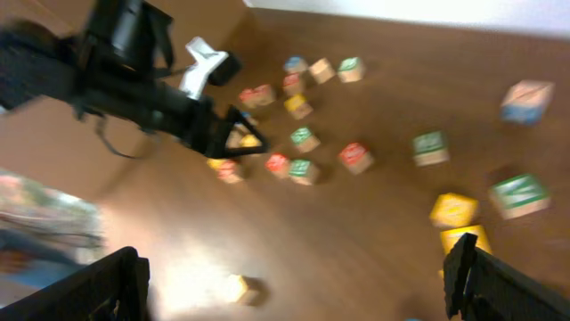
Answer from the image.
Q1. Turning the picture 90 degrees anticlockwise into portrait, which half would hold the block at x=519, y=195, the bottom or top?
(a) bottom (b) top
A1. b

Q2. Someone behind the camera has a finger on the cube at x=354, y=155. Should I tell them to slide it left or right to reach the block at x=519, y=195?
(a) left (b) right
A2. b

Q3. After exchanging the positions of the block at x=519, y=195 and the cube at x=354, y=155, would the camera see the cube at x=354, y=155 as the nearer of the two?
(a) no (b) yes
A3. b

